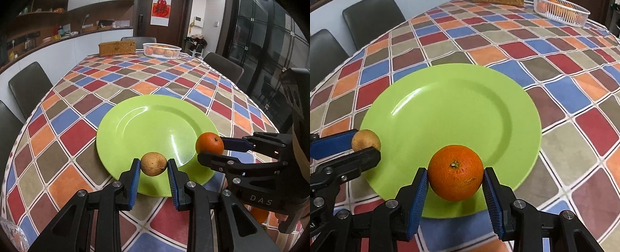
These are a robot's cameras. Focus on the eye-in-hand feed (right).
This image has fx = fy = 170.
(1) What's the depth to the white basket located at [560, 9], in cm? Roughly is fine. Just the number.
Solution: 47
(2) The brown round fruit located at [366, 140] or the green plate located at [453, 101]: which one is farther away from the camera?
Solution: green plate
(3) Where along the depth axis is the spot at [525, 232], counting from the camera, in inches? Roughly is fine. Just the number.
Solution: 2
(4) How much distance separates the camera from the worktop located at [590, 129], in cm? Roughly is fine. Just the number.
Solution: 19
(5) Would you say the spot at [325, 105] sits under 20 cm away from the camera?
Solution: no
